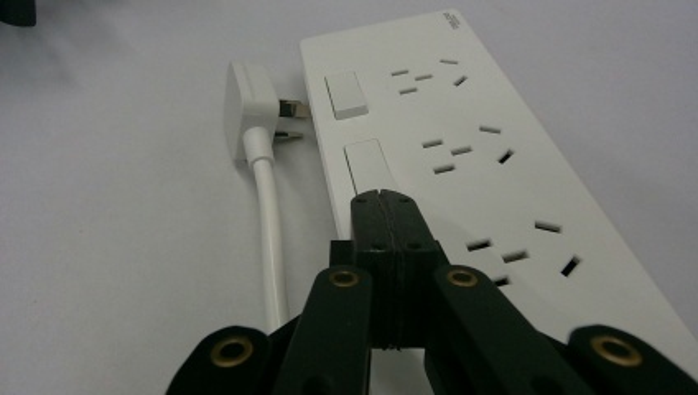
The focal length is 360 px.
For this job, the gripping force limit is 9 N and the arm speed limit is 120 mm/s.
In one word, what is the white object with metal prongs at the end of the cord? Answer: Plug
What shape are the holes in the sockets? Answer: The holes are narrow, straight slots.
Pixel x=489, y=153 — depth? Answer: About 13.1 cm
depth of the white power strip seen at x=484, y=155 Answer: About 13.1 cm
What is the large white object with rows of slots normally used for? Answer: It is normally used to supply power to several electrical devices at once.
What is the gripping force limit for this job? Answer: 9 N
